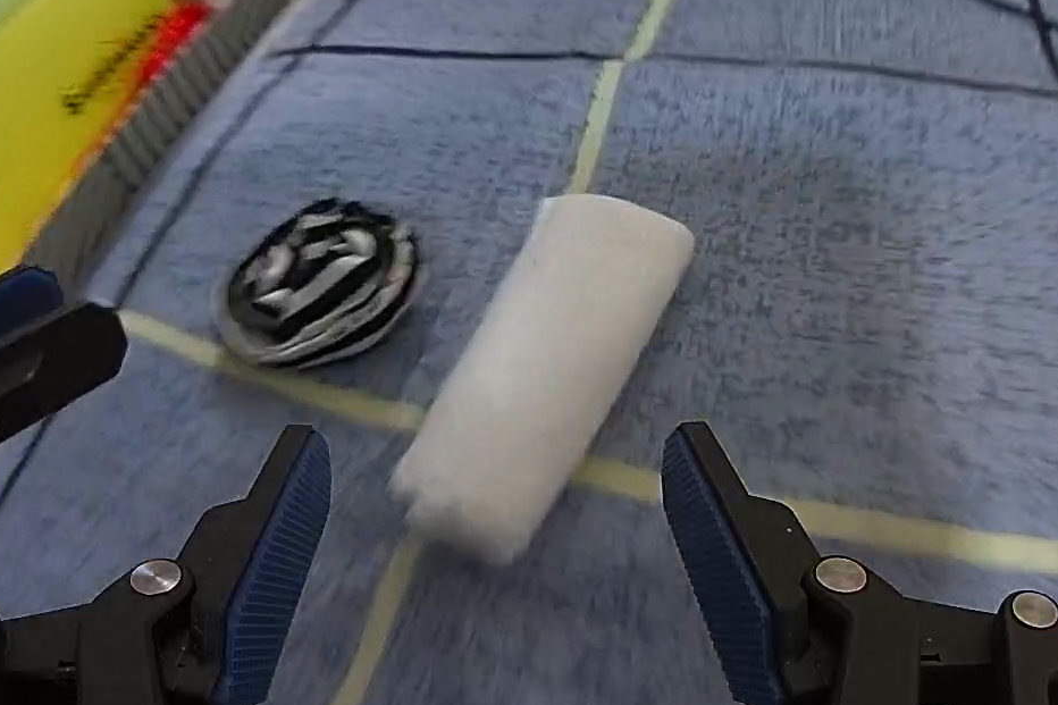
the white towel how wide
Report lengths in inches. The white towel is approximately 1.5 inches in width.
